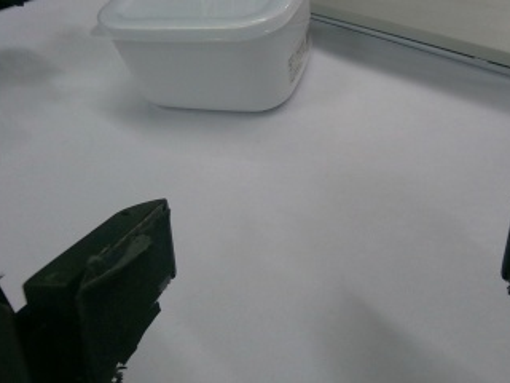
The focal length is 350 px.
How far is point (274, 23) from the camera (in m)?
0.19
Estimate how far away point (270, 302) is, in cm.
15.3
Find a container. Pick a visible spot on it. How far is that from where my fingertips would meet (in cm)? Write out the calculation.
Where the fingertips would meet: pixel (334, 211), depth ≈ 11.2 cm
Container: pixel (209, 55), depth ≈ 20.4 cm
Ahead = object depth - fingertip depth = 20.4 - 11.2 = 9.2 cm
Right of the fingertips ≈ -6.6 cm
Down from the fingertips ≈ -8.7 cm
Distance = √(ahead² + right² + down²) = √(9.2² + (-6.6)² + (-8.7)²) = 14.3 cm
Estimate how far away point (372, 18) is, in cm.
28.3
